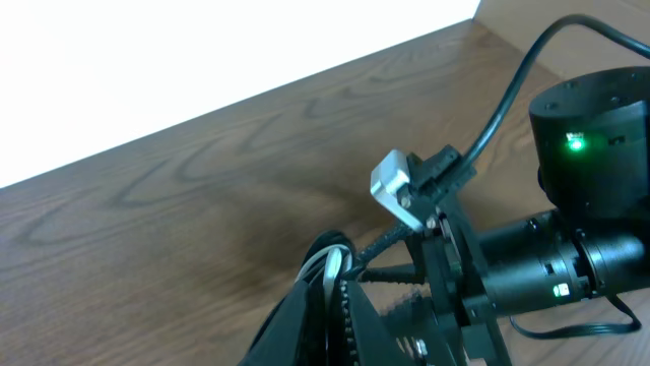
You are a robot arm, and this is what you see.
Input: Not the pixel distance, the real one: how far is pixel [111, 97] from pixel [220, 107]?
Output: Around 170 mm.
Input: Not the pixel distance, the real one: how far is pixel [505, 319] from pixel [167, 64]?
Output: Around 575 mm.
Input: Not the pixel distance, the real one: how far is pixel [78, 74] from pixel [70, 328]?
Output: Around 307 mm.
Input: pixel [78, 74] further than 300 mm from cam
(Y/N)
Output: Y
